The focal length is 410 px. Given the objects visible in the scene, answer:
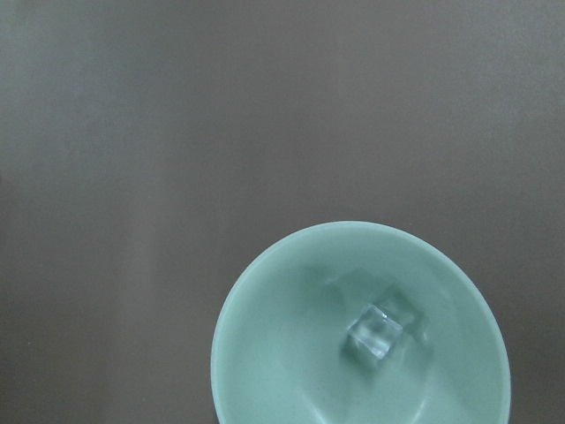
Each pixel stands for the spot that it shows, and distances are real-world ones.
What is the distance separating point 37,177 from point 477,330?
34.7cm

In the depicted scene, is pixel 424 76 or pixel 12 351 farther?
pixel 12 351

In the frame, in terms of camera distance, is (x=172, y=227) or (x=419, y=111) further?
(x=172, y=227)

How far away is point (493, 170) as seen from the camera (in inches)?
9.50

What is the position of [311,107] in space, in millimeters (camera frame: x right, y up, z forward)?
(19, 72, 284)

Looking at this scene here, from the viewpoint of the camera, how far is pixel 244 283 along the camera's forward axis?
8.11 inches

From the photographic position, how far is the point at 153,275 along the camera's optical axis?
28.8 cm

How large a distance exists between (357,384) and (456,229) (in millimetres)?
106

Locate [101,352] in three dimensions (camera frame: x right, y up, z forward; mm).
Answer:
(-127, -99, 286)

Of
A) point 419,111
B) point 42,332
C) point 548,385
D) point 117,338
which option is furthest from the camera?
point 42,332

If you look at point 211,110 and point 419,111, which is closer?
point 419,111

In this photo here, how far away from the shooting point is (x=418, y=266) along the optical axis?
19.7 centimetres

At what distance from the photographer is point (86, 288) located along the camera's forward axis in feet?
0.992

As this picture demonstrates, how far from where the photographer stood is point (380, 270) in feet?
0.716

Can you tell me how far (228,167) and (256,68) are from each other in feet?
0.258

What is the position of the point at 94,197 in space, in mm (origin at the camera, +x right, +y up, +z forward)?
(-149, 10, 321)

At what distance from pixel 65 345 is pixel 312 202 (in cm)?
20.7

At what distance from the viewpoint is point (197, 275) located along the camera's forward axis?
0.915ft

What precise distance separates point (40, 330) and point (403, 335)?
0.263 metres

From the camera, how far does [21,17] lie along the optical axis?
0.400 metres

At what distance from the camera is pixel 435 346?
21.5cm

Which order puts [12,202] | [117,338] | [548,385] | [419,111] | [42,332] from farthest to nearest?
[12,202] > [42,332] > [117,338] > [419,111] > [548,385]
